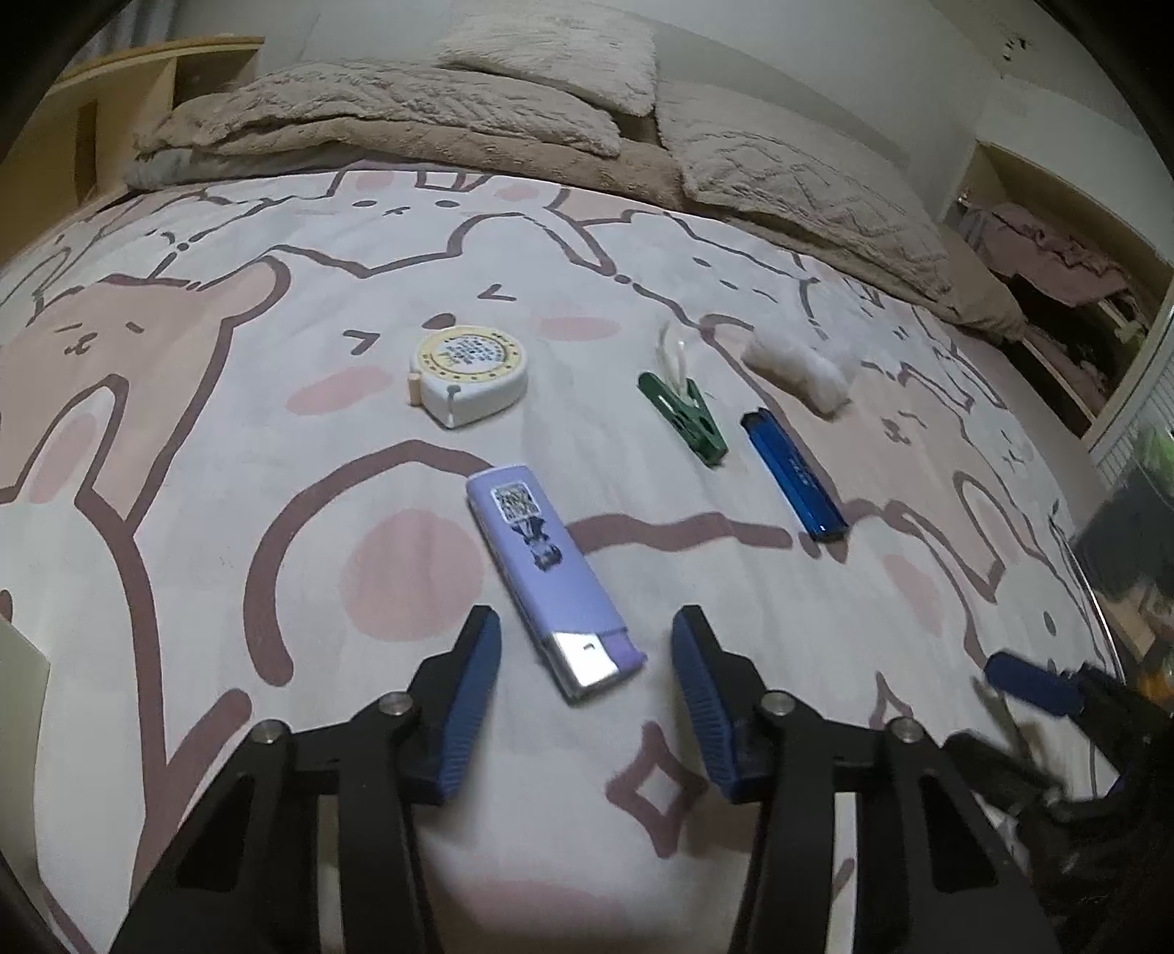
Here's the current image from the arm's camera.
Please report the distance between the lens and the white cotton wad at 821,376. A rough figure will do.
25 centimetres
Who is nearer to the camera, the green clip at 690,419 or the purple lighter at 572,621?
the purple lighter
Is the purple lighter at 572,621 small enough across to fit a 4.8 centimetres opening? Yes or no?
yes
